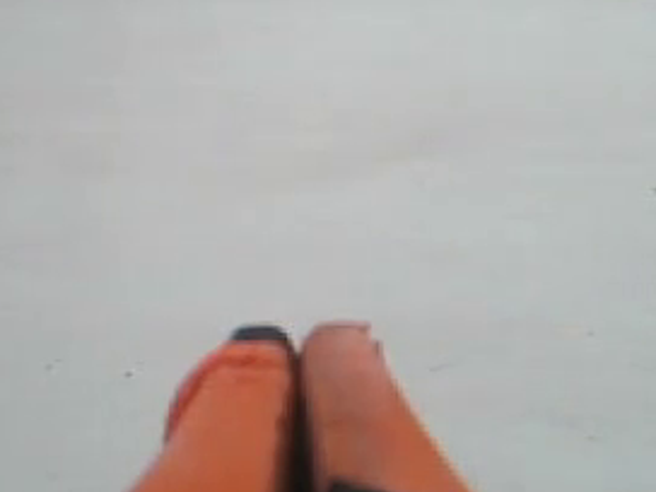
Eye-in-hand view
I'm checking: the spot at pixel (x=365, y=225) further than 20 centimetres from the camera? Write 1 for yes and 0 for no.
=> 1
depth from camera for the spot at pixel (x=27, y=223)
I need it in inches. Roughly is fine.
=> 19 inches
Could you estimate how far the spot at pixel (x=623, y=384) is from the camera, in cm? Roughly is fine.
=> 39 centimetres
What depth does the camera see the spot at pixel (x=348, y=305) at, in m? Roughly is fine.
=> 0.42 metres
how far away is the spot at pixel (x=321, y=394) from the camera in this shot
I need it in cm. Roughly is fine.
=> 10 centimetres
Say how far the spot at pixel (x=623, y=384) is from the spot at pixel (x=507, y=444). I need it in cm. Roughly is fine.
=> 5 centimetres
